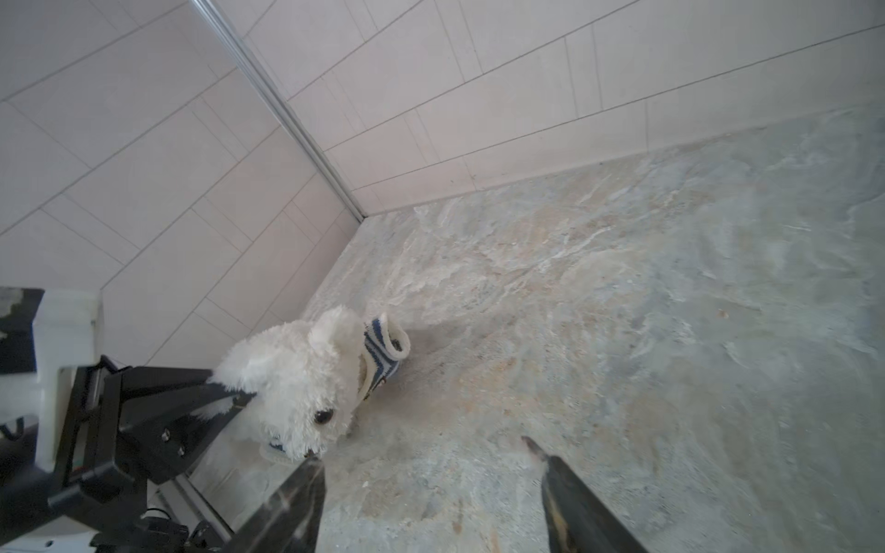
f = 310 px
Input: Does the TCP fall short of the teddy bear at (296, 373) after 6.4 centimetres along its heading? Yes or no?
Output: Yes
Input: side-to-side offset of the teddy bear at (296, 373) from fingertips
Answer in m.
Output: left by 0.091
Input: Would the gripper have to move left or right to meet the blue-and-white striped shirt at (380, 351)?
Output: left
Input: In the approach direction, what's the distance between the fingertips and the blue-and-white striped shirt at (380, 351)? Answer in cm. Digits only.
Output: 23.5
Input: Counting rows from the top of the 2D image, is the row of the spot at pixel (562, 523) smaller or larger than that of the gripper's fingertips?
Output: Larger
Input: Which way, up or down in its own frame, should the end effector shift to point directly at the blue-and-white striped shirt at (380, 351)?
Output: down
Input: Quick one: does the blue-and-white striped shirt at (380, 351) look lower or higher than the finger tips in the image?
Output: Higher
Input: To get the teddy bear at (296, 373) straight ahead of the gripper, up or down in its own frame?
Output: down
